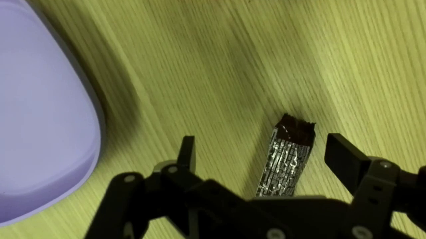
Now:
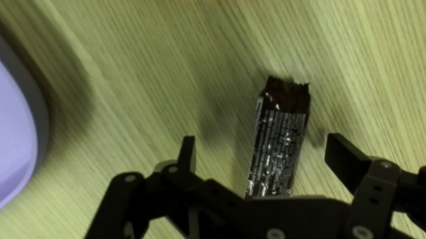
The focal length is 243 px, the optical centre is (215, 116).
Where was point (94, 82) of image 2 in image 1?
[143, 107]
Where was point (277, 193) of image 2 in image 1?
hidden
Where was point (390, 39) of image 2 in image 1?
[378, 92]
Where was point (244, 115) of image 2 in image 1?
[258, 141]
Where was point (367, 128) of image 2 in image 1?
hidden
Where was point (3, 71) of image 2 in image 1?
[85, 96]
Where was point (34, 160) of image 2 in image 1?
[95, 163]
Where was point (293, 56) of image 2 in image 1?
[300, 99]
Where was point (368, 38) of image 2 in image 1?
[360, 90]
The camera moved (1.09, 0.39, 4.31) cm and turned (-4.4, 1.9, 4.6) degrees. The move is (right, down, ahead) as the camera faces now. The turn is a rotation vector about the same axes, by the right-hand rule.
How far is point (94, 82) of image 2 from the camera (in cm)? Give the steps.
Same point in image 1: (143, 107)
Lens distortion: small
Without the rotation = (143, 107) rotated by (4.4, -1.9, -4.6) degrees = (133, 94)
Parallax in x = 133 - 94 = 39 px
Pixels from centre = 133 - 215 = -82 px
Depth = (focal length × move right - pixels from centre × move ahead) / parallax = (243 × 1.09 - (-82) × 4.31) / 39 = (264.87 - (-353.42)) / 39 = 618.29 / 39 = 15.9 cm
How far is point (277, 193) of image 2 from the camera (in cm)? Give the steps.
Same point in image 1: hidden, so can't triangulate
Depth by eye ≈ 15.7 cm
